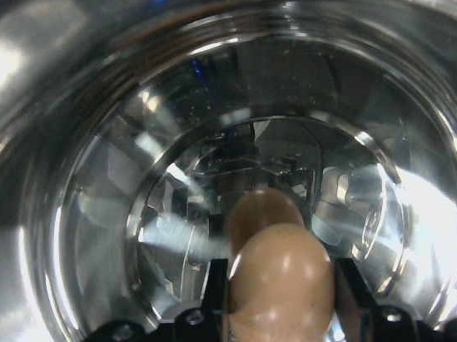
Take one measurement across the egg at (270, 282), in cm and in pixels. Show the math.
True size ≈ 3.8 cm
Endpoints: (230, 282), (333, 282)
Size in pixels = 333 − 230 = 103 px
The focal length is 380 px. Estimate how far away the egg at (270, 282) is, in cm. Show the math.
Distance = focal length × true size ÷ size in pixels = 380 × 3.8 ÷ 103 = 14.0 cm
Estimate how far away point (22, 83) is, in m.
0.10
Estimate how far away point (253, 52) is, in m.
0.15
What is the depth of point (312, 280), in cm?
13.6
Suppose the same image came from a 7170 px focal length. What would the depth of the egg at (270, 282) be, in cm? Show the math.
Distance = focal length × true size ÷ size in pixels = 7170 × 3.8 ÷ 103 = 264.5 cm
